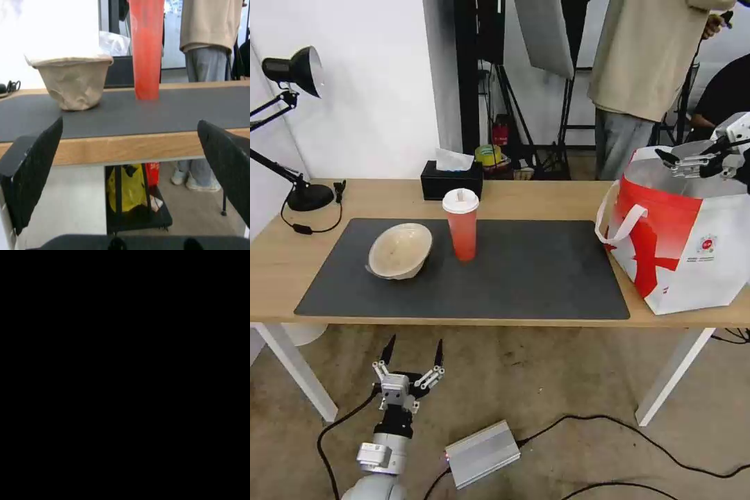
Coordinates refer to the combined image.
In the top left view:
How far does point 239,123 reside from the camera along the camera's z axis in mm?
236

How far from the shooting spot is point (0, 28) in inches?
29.05

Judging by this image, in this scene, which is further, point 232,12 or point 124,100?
point 232,12

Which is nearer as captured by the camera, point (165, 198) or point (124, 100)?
point (124, 100)

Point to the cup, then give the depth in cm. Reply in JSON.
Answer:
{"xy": [146, 48], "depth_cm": 36.4}

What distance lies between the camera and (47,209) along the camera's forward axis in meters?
0.934

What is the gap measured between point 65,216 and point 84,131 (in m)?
0.885

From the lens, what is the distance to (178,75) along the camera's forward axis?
2.685 meters

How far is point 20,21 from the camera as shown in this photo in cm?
74.3

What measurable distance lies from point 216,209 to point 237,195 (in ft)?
4.751

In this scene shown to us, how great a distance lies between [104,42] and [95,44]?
0.411 ft

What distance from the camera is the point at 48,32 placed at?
762mm

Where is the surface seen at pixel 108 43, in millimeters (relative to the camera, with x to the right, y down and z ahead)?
(-69, -253, 687)

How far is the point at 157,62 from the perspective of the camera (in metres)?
0.381

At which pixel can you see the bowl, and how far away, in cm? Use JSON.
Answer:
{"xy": [72, 83], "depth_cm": 27.2}

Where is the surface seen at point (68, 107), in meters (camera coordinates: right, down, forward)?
(-0.104, -0.024, 0.301)

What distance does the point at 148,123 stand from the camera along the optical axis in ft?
0.786

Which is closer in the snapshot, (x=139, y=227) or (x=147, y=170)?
(x=139, y=227)

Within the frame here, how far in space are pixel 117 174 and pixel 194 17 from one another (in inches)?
37.88
